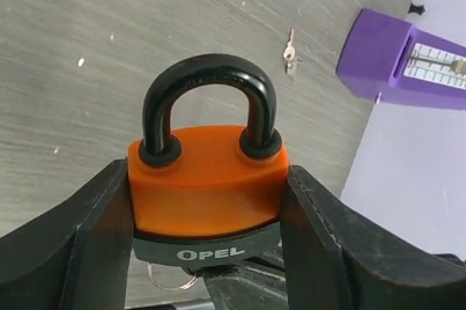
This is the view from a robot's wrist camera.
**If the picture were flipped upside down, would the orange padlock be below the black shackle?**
no

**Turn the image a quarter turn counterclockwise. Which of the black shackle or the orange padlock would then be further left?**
the black shackle

